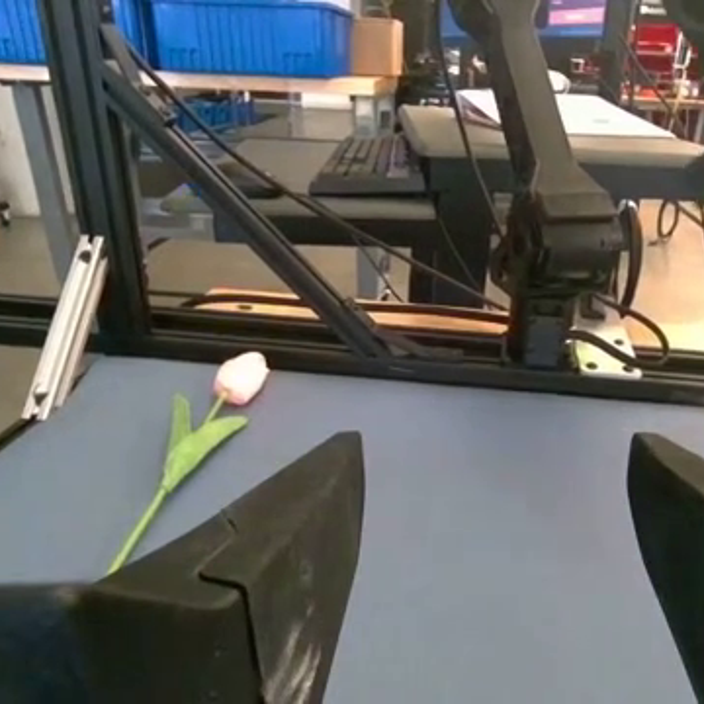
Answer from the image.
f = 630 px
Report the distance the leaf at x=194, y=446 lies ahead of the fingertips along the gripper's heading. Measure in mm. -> 263 millimeters
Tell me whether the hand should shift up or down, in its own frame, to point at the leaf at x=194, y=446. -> Down
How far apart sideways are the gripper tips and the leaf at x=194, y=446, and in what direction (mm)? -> Left: 171 millimeters
